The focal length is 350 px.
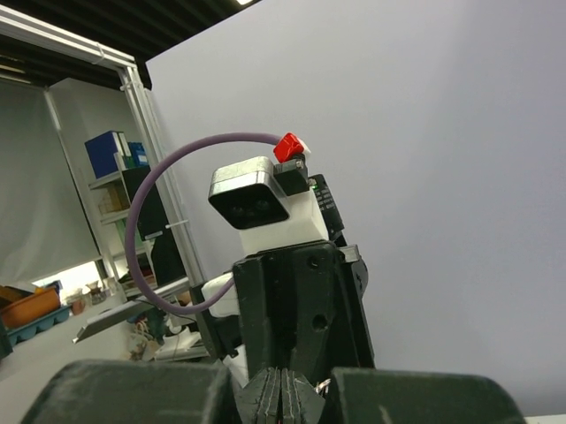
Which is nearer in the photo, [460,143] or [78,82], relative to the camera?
[460,143]

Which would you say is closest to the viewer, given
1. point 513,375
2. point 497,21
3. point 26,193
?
point 497,21

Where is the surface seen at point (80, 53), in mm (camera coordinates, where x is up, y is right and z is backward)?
(279, -356, -611)

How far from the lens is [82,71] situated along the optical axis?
232.5 centimetres

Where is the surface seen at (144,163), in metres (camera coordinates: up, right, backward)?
(0.314, -0.918, -2.330)

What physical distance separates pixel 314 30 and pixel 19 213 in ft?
6.71

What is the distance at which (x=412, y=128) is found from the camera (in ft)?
2.08

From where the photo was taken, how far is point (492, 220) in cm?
62.6

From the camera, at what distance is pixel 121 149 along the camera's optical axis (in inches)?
83.50

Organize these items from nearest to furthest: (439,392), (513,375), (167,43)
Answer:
(439,392) → (513,375) → (167,43)

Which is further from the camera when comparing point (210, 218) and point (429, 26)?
point (210, 218)

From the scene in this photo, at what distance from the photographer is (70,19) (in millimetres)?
1944

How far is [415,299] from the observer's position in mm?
695

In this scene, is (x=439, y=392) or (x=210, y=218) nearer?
(x=439, y=392)

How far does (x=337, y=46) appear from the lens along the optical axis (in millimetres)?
644

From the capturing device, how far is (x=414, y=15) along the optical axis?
598mm

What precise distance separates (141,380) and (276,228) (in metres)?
0.17

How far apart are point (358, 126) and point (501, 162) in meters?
0.26

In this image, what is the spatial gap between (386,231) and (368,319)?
0.19m

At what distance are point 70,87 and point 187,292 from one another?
6.422ft

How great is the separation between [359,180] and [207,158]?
328 mm

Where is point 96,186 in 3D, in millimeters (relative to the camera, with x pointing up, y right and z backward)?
(146, -1134, -2126)

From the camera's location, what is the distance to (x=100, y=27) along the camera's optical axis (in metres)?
2.03
